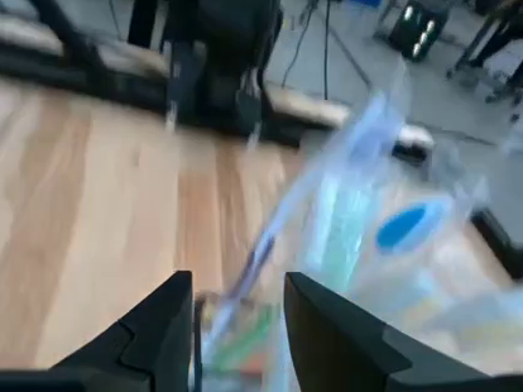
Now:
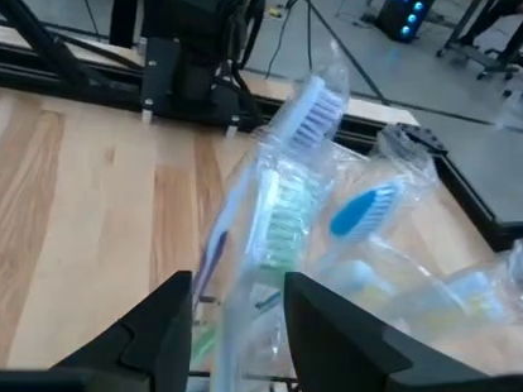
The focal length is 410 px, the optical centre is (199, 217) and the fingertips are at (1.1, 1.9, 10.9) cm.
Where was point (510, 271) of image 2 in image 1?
out of view
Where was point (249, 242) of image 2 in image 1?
[306, 251]
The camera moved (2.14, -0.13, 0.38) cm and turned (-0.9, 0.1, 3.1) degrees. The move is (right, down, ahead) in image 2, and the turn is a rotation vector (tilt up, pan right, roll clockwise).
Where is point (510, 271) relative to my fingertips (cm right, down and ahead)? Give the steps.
Same point in image 1: out of view, so can't triangulate
Estimated depth ≈ 12.1 cm
Right of the camera = (x - centre x) · depth / focal length = (510 - 199) · 12.1 / 410 = 9.2 cm
Down from the camera = (y - centre y) · depth / focal length = (271 - 217) · 12.1 / 410 = 1.6 cm
Offset = (right, down, depth) - fingertips = (9.2, 1.6, 12.1) - (1.1, 1.9, 10.9) = (8.1, -0.3, 1.2) cm
Between the fingers? no
